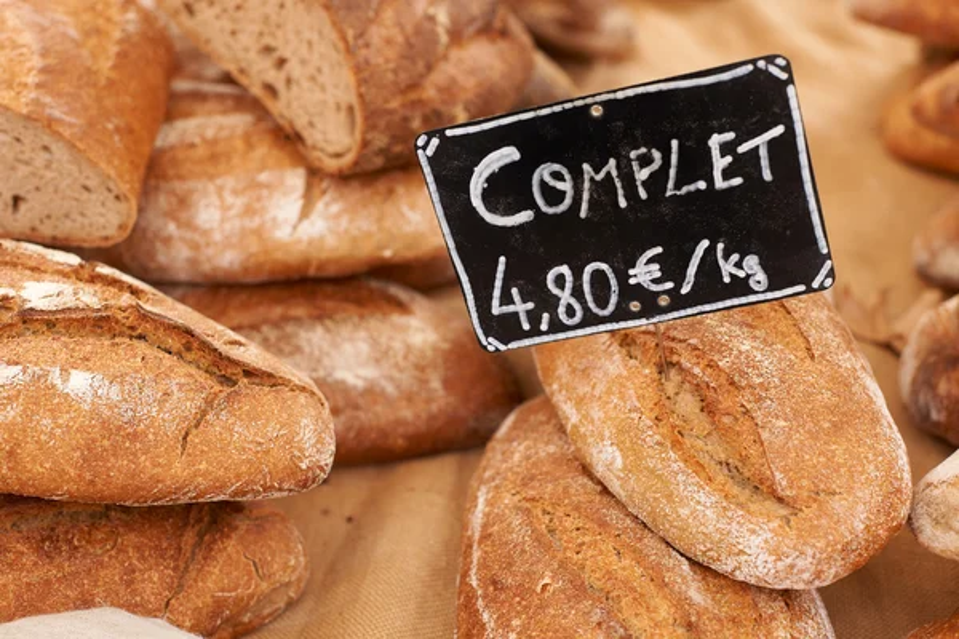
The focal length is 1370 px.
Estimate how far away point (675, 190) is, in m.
0.513
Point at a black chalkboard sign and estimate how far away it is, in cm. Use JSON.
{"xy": [630, 206], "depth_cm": 51.8}
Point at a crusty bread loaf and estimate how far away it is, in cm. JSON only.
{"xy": [740, 438], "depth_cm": 54.6}
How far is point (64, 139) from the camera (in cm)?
62.4
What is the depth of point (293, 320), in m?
0.705
